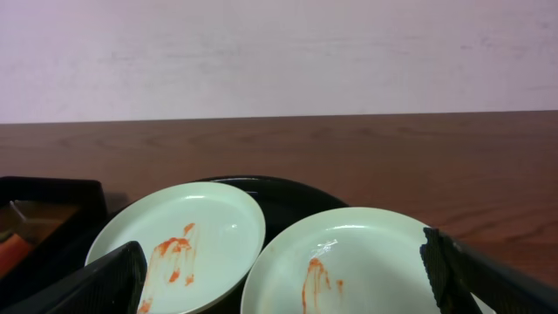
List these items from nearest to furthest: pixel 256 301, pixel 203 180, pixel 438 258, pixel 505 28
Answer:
pixel 438 258
pixel 256 301
pixel 203 180
pixel 505 28

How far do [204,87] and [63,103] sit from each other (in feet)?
1.142

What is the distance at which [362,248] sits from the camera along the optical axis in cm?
28.7

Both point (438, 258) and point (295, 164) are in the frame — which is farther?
point (295, 164)

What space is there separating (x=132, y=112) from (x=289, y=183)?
45.7cm

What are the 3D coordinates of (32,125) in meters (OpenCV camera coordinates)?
(-0.580, -0.073, 0.666)

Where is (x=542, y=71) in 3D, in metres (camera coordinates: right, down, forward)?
(0.502, -0.160, 0.529)

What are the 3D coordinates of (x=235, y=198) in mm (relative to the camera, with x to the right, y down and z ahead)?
(-52, 54, 359)

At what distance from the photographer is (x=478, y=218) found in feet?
1.081

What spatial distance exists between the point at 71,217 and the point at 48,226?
6.9 cm

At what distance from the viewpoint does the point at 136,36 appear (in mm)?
554

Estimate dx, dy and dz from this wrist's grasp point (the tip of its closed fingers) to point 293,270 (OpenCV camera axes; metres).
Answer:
(0.017, 0.076, 0.178)

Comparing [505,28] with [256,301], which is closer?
[256,301]

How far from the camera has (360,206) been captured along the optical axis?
0.360m

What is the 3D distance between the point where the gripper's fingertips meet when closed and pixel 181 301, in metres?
0.210

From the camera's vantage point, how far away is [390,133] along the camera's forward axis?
0.525m

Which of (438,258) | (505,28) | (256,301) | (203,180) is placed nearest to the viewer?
(438,258)

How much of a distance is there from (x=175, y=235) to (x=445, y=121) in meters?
0.526

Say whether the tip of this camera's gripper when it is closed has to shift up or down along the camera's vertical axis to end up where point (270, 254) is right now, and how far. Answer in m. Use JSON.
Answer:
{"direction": "down", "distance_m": 0.062}

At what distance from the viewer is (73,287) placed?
0.214 ft

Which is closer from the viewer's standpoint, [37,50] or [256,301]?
[256,301]

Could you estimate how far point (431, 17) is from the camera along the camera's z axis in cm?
50.1

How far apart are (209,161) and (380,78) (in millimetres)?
367

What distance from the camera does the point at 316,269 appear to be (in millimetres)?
273

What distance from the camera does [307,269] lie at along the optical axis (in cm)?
27.4

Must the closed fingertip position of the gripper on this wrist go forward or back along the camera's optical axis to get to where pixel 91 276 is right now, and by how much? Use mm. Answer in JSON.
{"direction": "back", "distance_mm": 24}

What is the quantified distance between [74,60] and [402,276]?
2.334 ft
